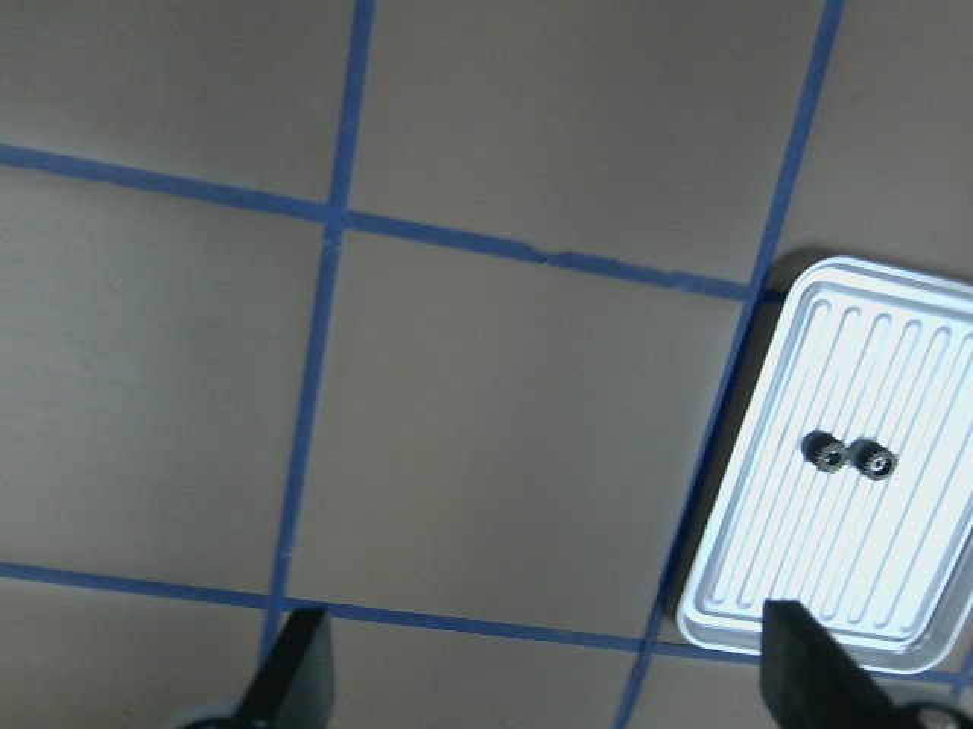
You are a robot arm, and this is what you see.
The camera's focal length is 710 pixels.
Measured along the approach axis, the fingertips are short of the small black bearing gear at column 823, row 448 by 10 inches.
The ribbed silver tray at column 870, row 356 sits 14 inches from the gripper's fingertips.
Relative to the jaws, the side-to-side position of the small black bearing gear at column 823, row 448 is 7 inches to the right.
